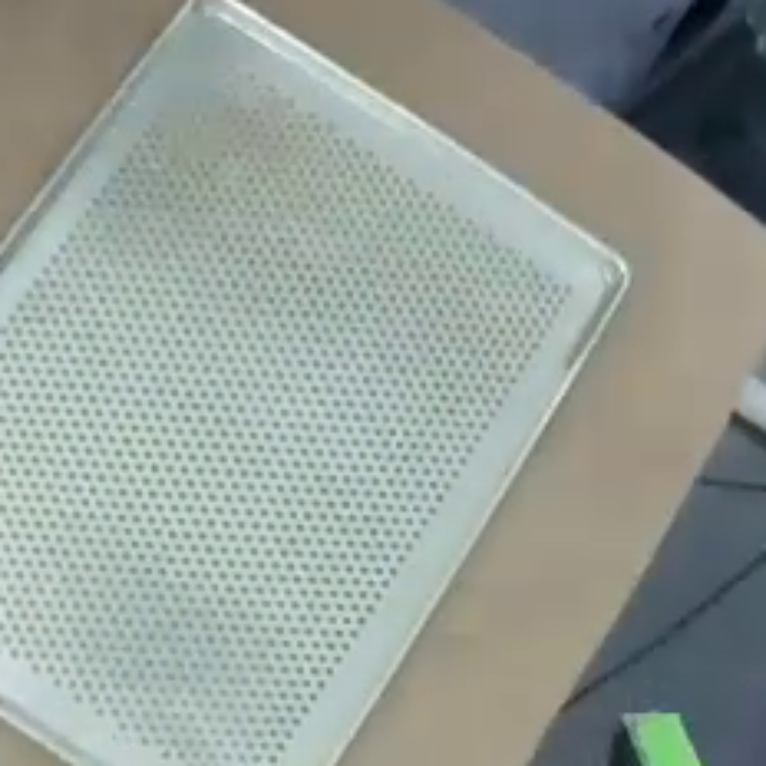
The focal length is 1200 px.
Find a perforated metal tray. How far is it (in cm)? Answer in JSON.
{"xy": [179, 483], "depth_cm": 64.7}
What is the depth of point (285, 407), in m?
0.659
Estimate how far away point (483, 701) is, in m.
0.647
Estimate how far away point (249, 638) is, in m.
0.638
